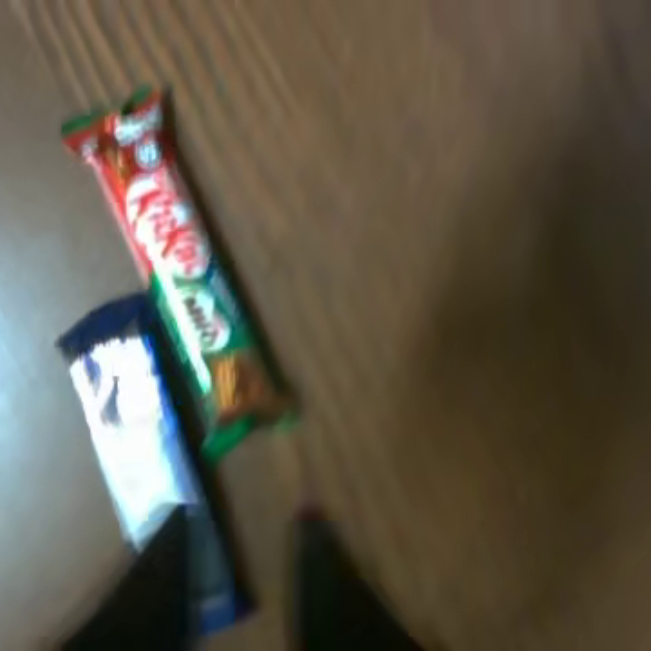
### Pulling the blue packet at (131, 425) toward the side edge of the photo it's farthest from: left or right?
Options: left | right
right

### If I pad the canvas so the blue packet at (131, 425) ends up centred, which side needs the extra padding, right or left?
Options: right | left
left

